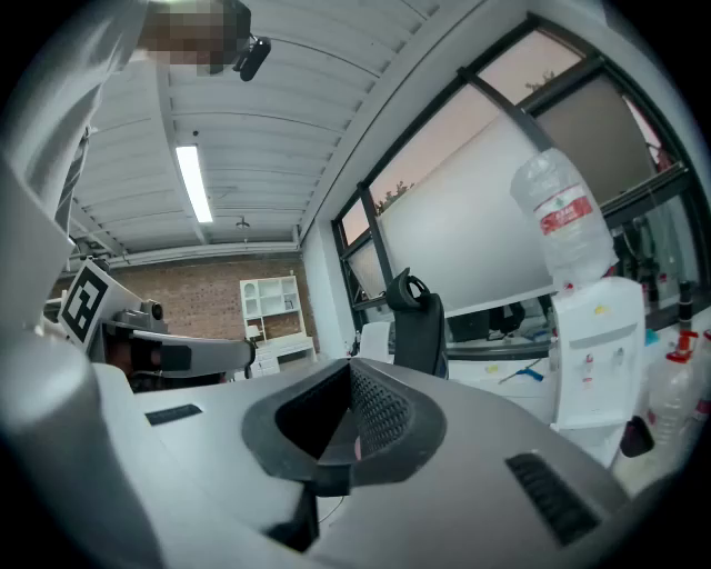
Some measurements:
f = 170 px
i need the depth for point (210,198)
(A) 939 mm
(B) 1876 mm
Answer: (B) 1876 mm
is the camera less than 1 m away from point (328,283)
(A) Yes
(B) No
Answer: (B) No
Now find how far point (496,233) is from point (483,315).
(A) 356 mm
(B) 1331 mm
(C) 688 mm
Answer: (C) 688 mm
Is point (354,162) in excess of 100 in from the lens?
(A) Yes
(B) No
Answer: (B) No
